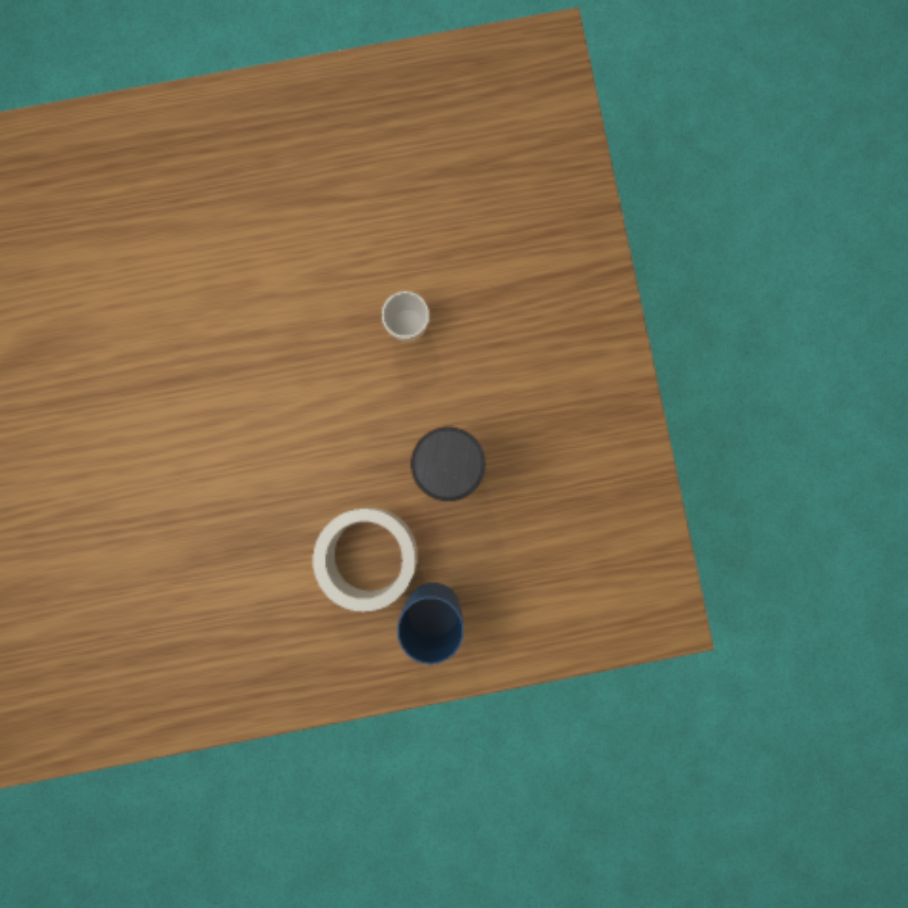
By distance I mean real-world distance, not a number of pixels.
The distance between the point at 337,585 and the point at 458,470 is 7.3 inches.
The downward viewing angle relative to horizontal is 87 degrees.
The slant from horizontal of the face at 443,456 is 0 degrees.
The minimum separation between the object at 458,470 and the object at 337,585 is 1.6 inches.
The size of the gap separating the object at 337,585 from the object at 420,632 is 0.3 inches.
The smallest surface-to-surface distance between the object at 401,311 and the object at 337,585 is 6.9 inches.
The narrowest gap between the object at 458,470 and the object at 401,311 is 4.1 inches.
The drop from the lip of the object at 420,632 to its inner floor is 3.6 inches.
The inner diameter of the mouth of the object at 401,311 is 1.7 inches.
